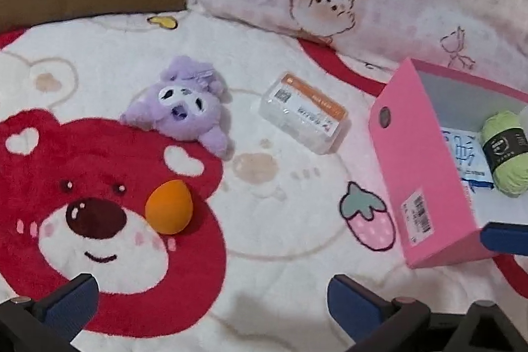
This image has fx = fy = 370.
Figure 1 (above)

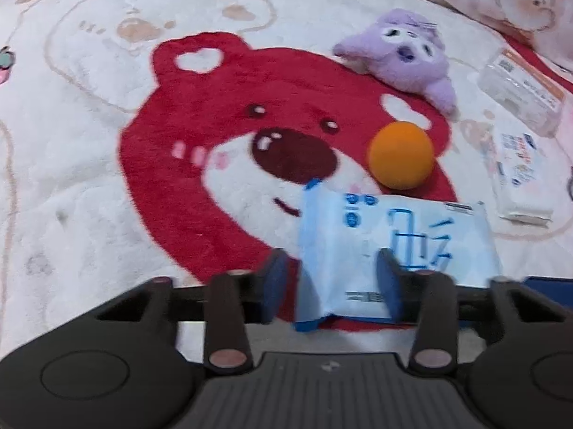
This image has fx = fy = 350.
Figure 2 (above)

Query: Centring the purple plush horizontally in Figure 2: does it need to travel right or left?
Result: left
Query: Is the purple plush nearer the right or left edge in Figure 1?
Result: left
